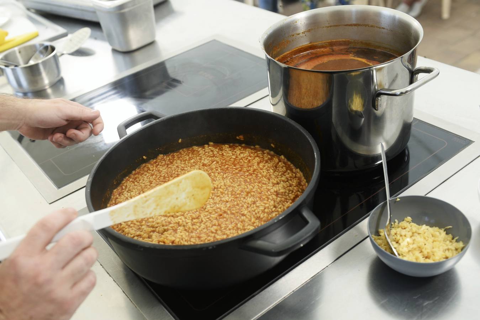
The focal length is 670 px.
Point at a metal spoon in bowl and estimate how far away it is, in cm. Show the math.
Position in the image: (388, 200)
Opposite edges: (383, 144), (395, 255)
Apparent size = sqrt((395 - 383)**2 + (255 - 144)**2) = 112 px
Actual size ~ 16.2 cm
Depth = focal length * actual size / apparent size = 670 * 16.2 / 112 = 96.9 cm
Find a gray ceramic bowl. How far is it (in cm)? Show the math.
Position in the image: (421, 217)
Opposite edges: (368, 227), (471, 234)
Apparent size = sqrt((471 - 368)**2 + (234 - 227)**2) = 103 px
Actual size ~ 14.9 cm
Depth = focal length * actual size / apparent size = 670 * 14.9 / 103 = 96.9 cm
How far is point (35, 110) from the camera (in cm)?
113.0
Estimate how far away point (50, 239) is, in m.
0.813
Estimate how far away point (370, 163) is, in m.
1.103
